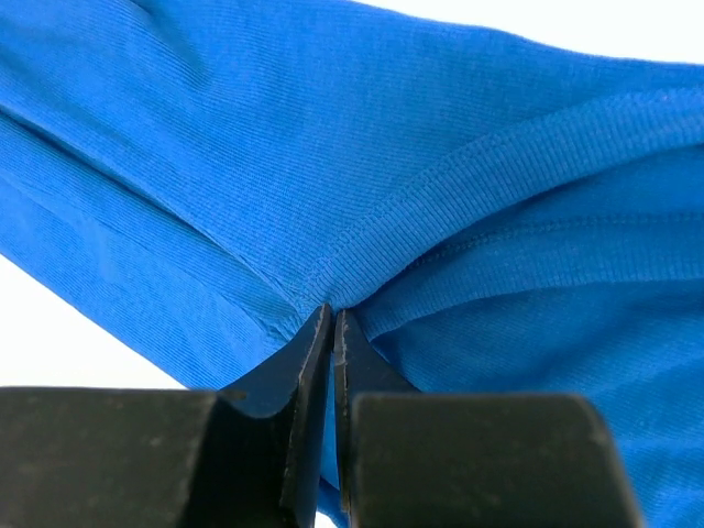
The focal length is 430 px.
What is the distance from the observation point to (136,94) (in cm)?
19.1

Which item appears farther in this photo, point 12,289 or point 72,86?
point 12,289

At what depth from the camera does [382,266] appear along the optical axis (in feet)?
0.50

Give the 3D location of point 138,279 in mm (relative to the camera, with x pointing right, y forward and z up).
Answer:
(-109, 218, -5)

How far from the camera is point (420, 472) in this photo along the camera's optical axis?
1.18 inches

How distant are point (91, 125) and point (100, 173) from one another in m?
0.02

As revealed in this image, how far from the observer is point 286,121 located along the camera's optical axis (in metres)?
0.17

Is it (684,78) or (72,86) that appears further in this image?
(72,86)

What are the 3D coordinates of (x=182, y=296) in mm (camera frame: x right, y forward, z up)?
(-82, 208, -12)

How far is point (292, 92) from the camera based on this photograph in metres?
0.16

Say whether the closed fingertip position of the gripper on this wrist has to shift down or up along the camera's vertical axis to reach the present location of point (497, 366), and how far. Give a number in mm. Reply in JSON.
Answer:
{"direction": "down", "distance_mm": 19}

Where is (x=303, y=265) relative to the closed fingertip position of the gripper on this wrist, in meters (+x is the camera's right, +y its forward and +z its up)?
(-0.013, 0.020, 0.019)

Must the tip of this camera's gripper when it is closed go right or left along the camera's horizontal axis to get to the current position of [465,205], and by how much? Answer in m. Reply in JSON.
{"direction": "right", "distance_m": 0.043}

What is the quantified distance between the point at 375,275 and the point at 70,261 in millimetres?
186

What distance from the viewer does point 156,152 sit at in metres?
0.19

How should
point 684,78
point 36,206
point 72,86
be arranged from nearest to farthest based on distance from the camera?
1. point 684,78
2. point 72,86
3. point 36,206

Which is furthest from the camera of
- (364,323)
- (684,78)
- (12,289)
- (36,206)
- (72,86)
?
(12,289)

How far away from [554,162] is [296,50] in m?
0.10

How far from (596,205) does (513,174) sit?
2.9 cm

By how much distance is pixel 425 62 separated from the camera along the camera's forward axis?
14.3cm

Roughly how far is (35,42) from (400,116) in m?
0.19

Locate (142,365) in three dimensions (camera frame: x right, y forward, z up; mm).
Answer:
(-123, 250, -56)

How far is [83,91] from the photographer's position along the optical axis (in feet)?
0.67

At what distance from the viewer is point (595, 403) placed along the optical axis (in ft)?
0.47

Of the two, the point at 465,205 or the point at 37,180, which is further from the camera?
the point at 37,180

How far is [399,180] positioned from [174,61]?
0.11 meters

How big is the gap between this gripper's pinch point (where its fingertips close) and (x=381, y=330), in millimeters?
21
